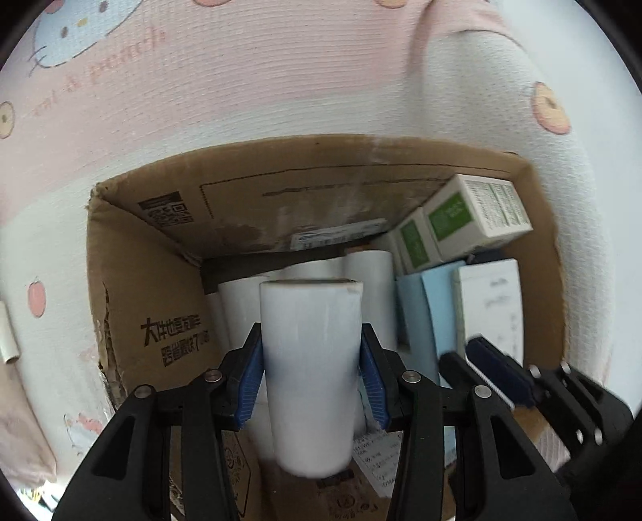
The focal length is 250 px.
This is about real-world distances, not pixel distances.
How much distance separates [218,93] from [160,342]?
275mm

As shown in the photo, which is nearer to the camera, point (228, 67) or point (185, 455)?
point (185, 455)

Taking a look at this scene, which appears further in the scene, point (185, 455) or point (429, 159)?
point (429, 159)

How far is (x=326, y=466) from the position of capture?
0.282ft

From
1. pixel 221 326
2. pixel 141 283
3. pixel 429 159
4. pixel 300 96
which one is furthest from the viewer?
pixel 300 96

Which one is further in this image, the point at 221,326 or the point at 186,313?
the point at 221,326

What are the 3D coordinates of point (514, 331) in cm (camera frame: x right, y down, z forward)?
(15.4, 5.0, 14.5)

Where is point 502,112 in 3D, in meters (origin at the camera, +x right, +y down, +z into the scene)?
(0.166, -0.140, 0.142)

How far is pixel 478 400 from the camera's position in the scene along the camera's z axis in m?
0.058

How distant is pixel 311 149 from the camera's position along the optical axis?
0.284ft

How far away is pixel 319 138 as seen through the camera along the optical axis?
0.082m

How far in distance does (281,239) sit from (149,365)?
0.384ft

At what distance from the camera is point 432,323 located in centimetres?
14.5

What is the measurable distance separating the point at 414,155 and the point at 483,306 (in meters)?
0.113

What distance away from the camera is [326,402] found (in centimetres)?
8.9

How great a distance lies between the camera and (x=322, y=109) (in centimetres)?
27.2

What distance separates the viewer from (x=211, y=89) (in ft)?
0.705

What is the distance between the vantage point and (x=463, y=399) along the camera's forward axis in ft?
0.213

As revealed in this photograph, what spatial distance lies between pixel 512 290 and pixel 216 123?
351mm

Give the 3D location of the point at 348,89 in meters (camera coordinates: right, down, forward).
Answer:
(0.040, -0.233, 0.261)

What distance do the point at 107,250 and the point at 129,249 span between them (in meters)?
0.015

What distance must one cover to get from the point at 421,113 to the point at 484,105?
0.088 meters

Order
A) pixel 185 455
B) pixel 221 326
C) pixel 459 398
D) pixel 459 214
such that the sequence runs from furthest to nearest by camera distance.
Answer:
1. pixel 221 326
2. pixel 459 214
3. pixel 459 398
4. pixel 185 455
